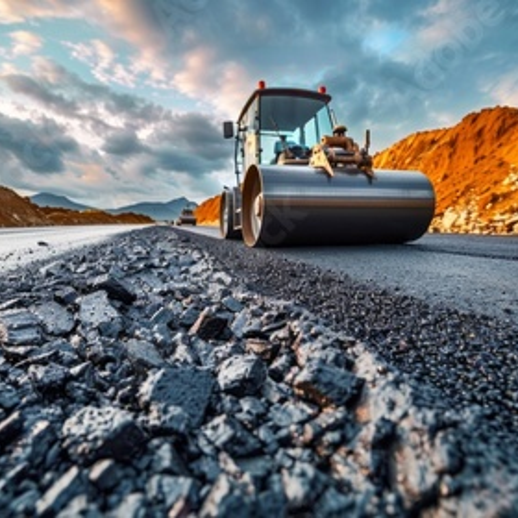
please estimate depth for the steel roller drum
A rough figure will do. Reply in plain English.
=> The distance from the camera to the steel roller drum comes out to 4.8 metres.
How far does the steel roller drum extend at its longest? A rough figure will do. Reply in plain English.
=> Tip to tip, the steel roller drum measures about 2.1 metres.
